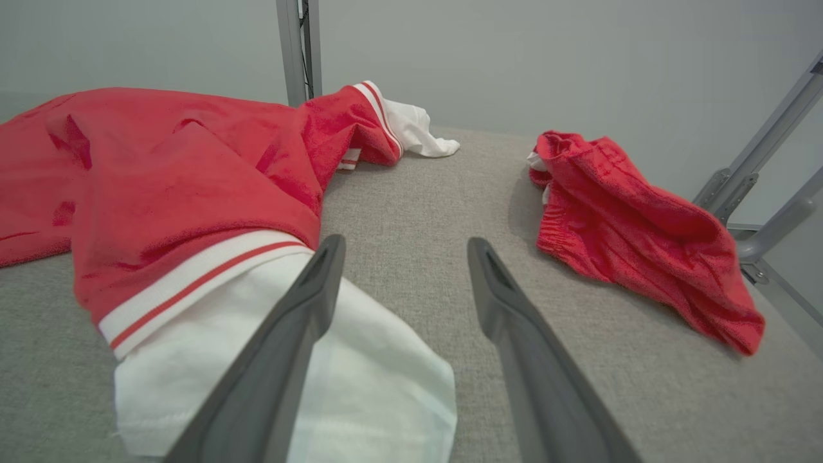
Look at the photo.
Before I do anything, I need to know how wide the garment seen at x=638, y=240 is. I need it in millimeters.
61 mm
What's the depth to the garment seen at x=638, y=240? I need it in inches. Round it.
7 in
